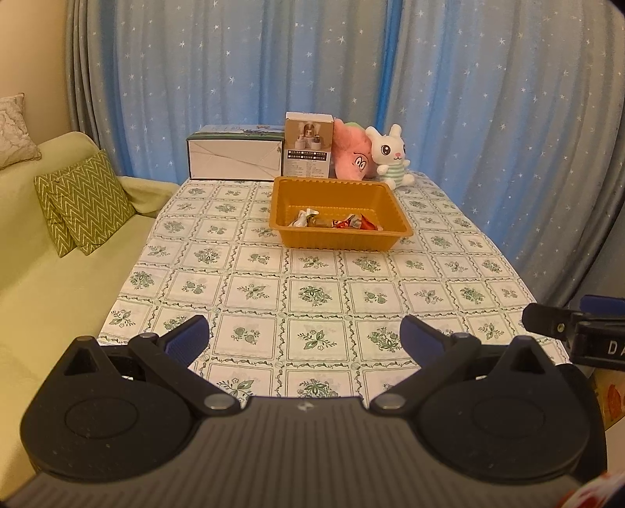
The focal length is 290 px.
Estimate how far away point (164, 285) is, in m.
0.46
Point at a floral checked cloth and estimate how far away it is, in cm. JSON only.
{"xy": [302, 323], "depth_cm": 42.5}
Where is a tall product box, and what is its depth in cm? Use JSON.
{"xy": [309, 133], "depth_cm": 76.2}
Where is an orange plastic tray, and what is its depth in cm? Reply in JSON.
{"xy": [333, 198], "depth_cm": 69.5}
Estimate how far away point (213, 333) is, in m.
0.39
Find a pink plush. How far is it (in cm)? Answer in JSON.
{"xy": [352, 159], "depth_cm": 80.8}
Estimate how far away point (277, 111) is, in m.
1.06
